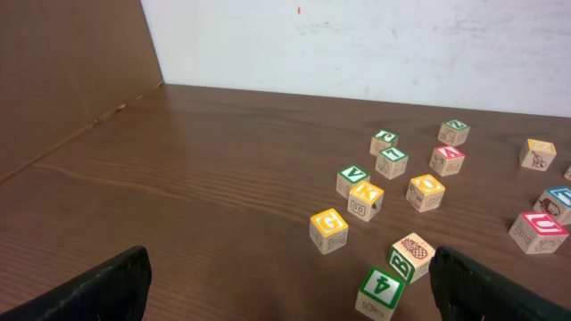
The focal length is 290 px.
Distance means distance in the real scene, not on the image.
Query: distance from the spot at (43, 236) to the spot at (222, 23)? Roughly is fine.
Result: 48 cm
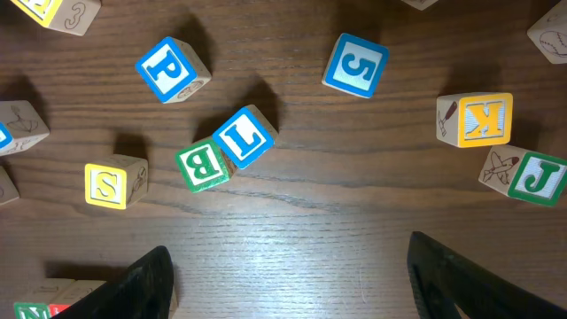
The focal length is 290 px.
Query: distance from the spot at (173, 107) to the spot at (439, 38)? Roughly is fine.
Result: 19 cm
